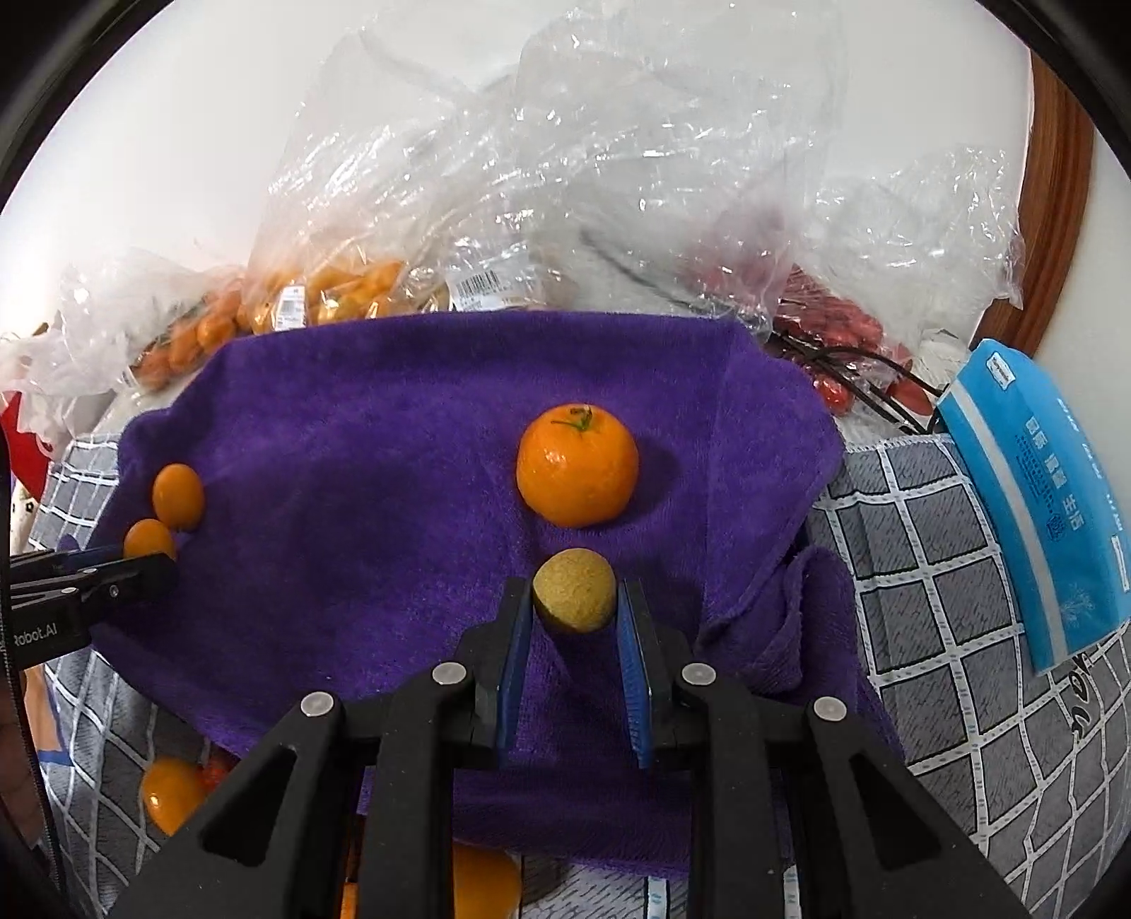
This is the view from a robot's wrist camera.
**Along the camera axes (x forward, y right, z up), how far is the larger stemmed orange mandarin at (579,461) from the camera in each direction? Give signed values in mm.**
(139, 2, 6)

